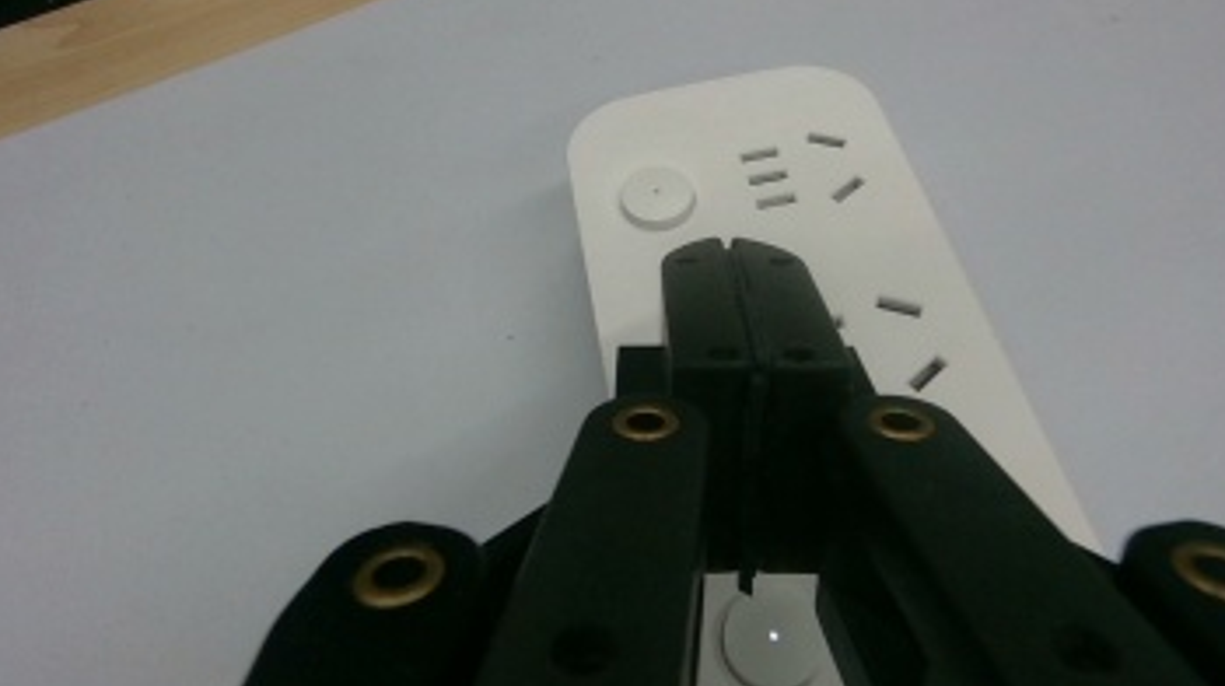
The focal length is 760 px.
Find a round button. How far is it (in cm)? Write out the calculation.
Pixel: (659, 197)
Edges: (621, 199), (694, 199)
Span in the image = 694 - 621 = 73 px
Actual span ≈ 1.4 cm
Depth = focal length × actual span / span in the image = 760 × 1.4 / 73 = 14.6 cm
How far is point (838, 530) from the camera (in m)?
0.077
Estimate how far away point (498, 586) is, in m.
0.065
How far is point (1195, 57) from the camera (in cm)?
20.9
